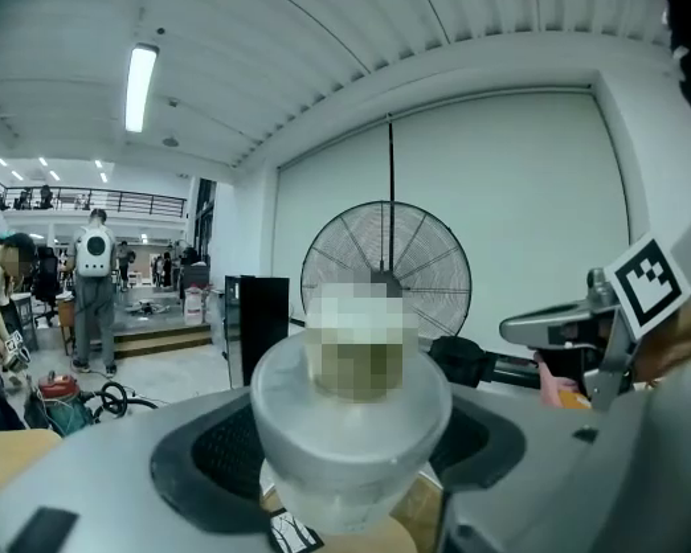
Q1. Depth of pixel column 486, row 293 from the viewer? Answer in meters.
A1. About 1.226m.

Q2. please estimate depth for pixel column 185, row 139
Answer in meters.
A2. 2.115m, roughly.

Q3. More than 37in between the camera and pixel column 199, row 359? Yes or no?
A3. yes

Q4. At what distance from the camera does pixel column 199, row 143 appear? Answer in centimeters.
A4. Pixel column 199, row 143 sits about 228.7cm away.

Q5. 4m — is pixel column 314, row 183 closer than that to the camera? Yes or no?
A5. yes

